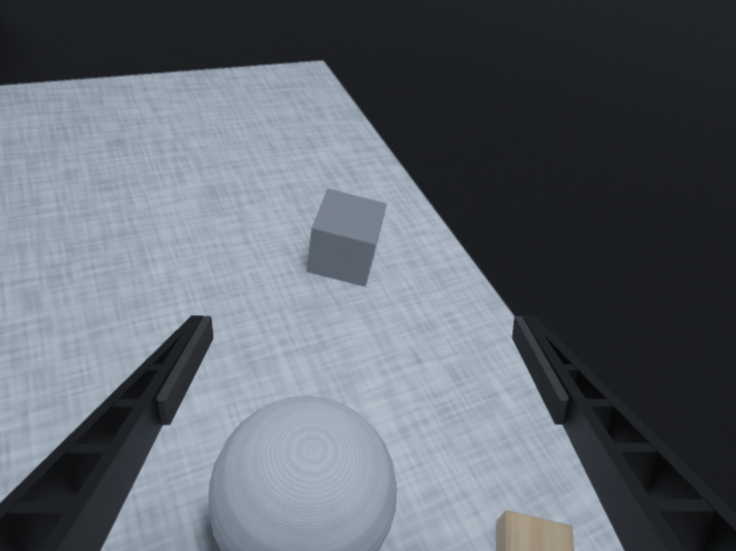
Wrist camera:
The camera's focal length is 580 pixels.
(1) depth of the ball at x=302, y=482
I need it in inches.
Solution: ~7.0 inches
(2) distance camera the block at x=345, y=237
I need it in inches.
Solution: ~11.8 inches
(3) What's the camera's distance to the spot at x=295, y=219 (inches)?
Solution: ~13.8 inches
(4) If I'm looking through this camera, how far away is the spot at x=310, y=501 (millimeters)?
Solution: ~176 millimeters
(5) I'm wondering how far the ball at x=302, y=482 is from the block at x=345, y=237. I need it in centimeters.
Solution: ~14.7 centimeters
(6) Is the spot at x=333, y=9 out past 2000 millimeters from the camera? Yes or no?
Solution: Yes
